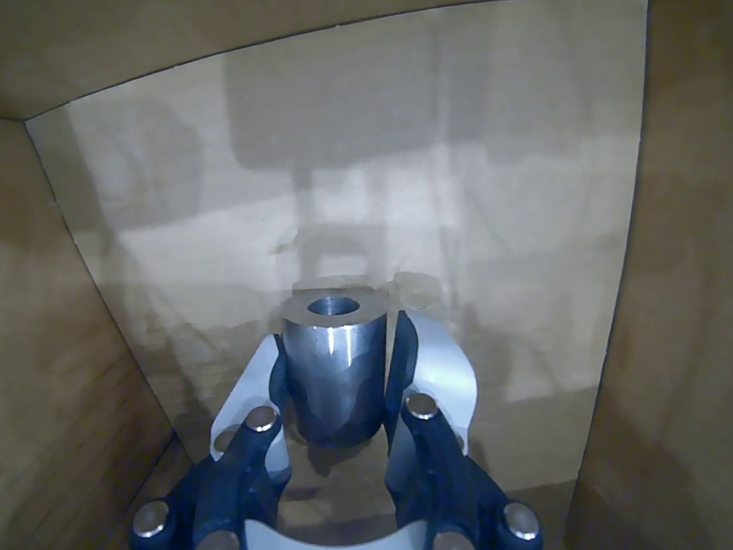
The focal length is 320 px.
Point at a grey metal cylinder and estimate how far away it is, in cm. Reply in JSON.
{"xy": [335, 331], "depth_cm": 9.5}
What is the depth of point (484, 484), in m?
0.074
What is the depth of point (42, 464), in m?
0.098
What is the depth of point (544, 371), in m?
0.154
